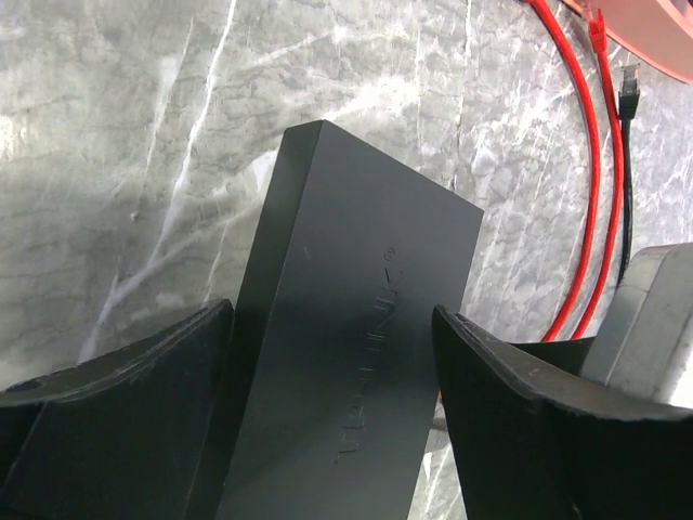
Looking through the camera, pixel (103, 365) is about 9cm away.
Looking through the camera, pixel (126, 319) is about 13cm away.
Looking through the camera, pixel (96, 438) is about 7cm away.
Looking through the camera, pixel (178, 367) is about 11cm away.
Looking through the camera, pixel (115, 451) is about 8cm away.
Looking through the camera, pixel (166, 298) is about 14cm away.
